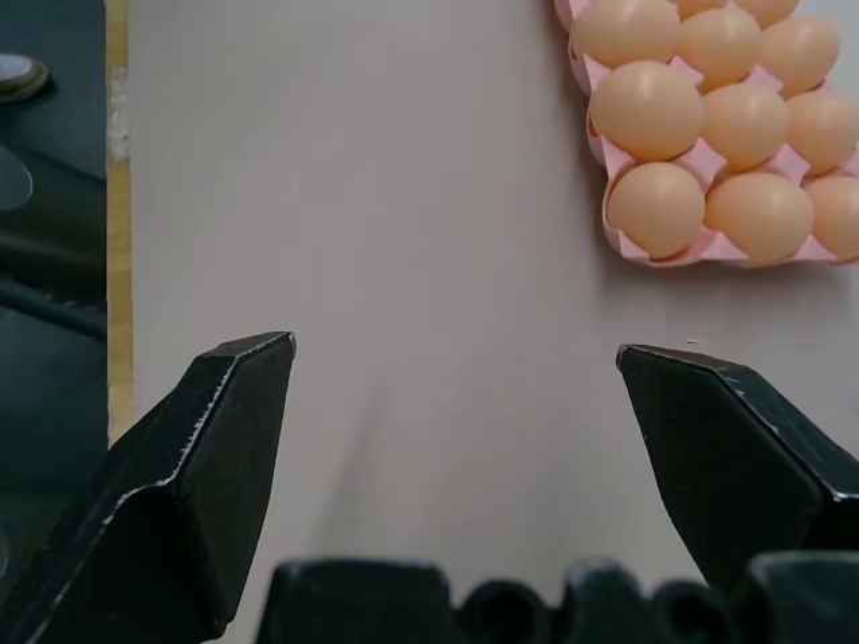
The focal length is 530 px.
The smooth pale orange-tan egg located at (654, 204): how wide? 3.7 cm
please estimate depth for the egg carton 21.6 cm
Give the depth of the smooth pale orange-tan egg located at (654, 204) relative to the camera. 21.1 cm
